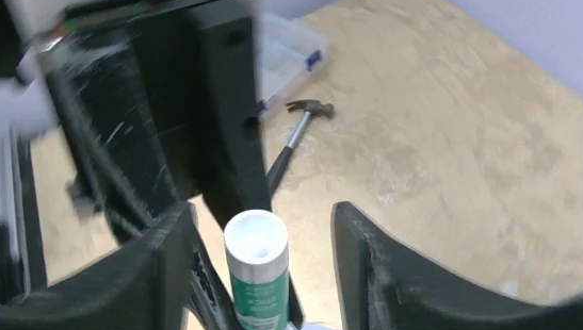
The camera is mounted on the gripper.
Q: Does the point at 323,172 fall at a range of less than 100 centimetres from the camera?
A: yep
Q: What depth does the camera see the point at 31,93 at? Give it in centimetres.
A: Roughly 72.7 centimetres from the viewpoint.
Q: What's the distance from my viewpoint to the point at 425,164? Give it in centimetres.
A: 57.8 centimetres or so.
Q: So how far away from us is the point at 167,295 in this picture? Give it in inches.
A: Roughly 5.0 inches.
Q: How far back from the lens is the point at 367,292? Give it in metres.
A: The point at 367,292 sits about 0.124 metres away.
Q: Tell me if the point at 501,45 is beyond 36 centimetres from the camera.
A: yep
